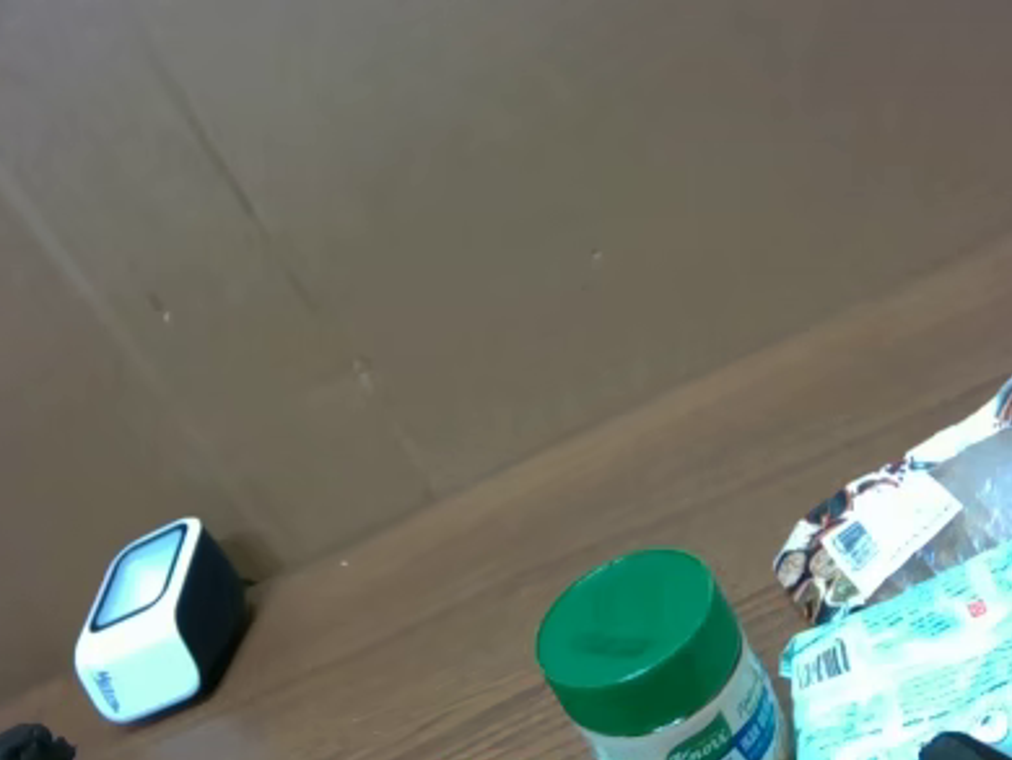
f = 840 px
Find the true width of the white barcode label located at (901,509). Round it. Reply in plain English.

A grasp on the white barcode label located at (901,509) requires a jaw opening of about 5 cm.

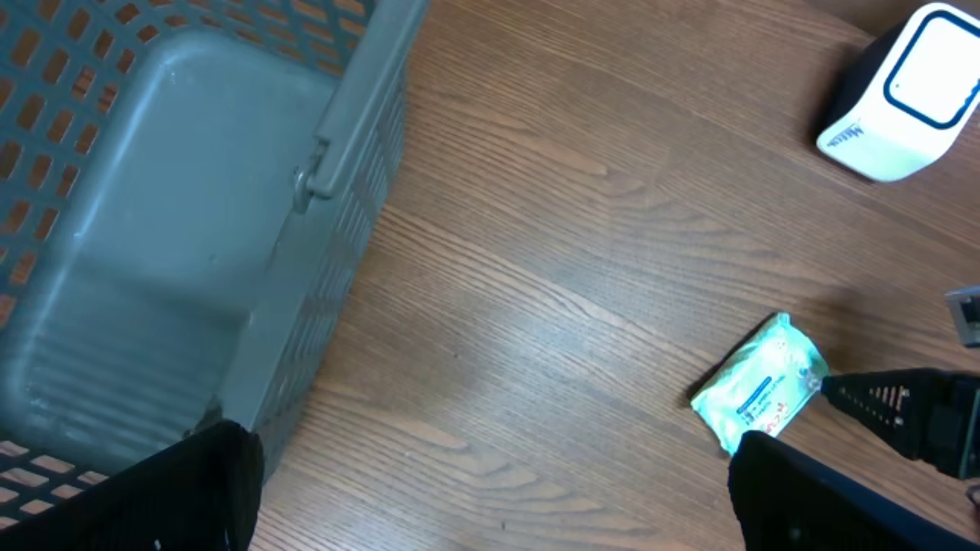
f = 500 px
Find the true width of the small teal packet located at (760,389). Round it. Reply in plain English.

A grasp on the small teal packet located at (760,389) requires a jaw opening of about 7 cm.

